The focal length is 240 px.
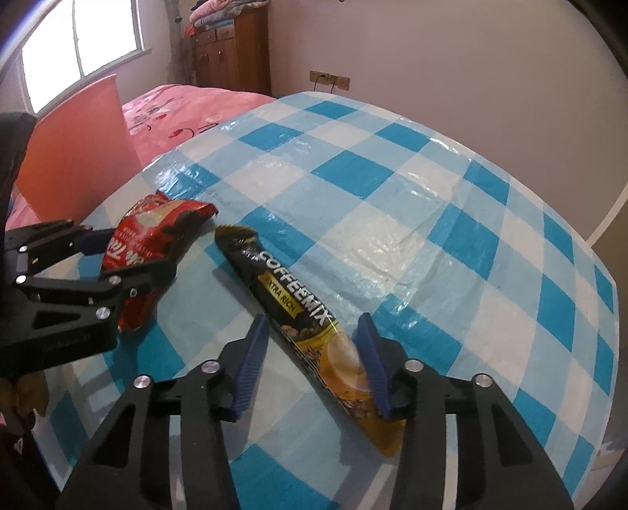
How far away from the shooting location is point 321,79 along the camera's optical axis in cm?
131.2

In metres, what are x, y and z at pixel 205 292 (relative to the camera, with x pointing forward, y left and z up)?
(0.137, 0.068, -0.020)

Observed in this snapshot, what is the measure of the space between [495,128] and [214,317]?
4.288 ft

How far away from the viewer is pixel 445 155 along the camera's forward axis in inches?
9.01

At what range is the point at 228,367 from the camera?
2.98 inches

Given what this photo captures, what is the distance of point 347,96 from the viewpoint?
4.217ft

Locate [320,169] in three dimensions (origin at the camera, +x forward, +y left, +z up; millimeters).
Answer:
(204, -4, 80)

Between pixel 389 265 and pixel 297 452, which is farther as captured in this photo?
pixel 389 265

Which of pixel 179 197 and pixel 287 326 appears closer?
pixel 287 326

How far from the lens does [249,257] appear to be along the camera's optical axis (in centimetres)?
13.0

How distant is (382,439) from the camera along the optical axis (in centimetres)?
7.8

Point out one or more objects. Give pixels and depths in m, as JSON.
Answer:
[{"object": "long black-and-yellow coffee-mix sachet", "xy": [302, 309], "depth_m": 0.113}, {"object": "glossy blue-and-white checked plastic tablecloth", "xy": [431, 219], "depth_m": 0.171}]

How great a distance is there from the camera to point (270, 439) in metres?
0.09

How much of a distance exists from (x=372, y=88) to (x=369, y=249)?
4.692 ft

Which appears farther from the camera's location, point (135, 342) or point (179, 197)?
point (179, 197)

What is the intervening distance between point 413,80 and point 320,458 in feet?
4.68

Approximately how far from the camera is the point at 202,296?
0.14 metres

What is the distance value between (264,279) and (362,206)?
96mm
